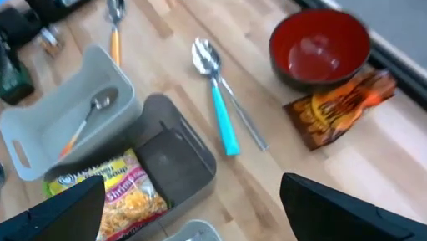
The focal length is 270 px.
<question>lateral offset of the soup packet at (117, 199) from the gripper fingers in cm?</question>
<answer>Left: 8.0 centimeters.</answer>
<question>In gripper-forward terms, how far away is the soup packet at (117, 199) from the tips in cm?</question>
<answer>19.1 centimeters.</answer>
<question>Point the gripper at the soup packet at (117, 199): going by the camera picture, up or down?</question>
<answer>Down.</answer>
